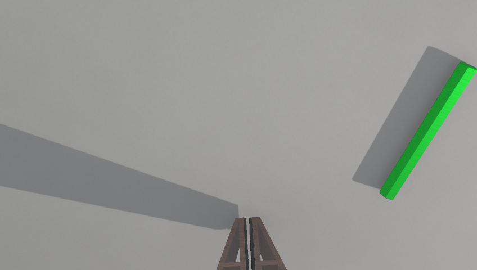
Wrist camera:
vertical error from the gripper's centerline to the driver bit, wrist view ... 1.5 inches up
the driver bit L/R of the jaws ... Right
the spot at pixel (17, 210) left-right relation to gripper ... Left
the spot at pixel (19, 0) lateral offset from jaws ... 2.3 inches left
